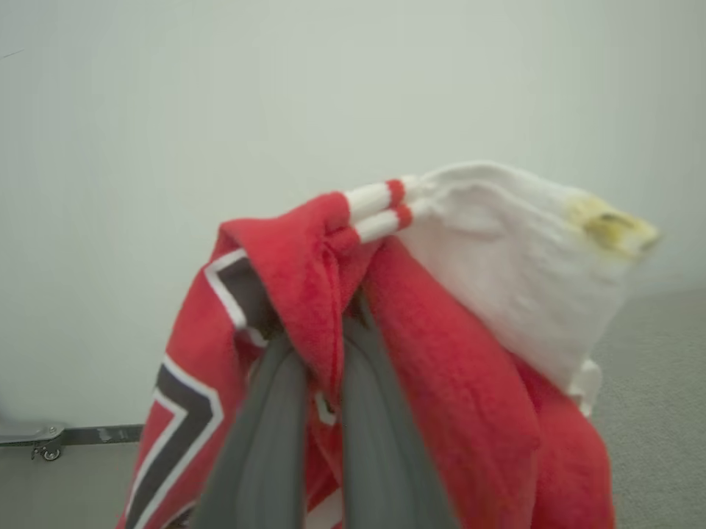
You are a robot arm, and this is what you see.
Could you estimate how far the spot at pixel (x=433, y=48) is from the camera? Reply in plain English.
Its depth is about 60.5 cm.

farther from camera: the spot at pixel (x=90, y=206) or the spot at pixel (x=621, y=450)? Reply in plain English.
The spot at pixel (x=90, y=206) is more distant.

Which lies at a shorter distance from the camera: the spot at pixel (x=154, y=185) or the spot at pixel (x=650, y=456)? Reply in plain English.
The spot at pixel (x=650, y=456) is nearer.

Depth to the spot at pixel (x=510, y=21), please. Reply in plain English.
It's roughly 59.9 cm from the lens.

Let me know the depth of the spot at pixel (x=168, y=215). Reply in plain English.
That's 66.3 cm.

